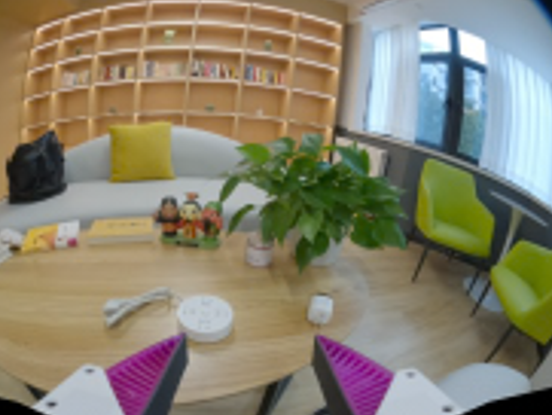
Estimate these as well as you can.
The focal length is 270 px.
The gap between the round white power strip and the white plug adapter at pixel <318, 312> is 14cm.
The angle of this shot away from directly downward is 72°.
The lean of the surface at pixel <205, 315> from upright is 89°.
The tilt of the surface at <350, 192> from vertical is 52°.
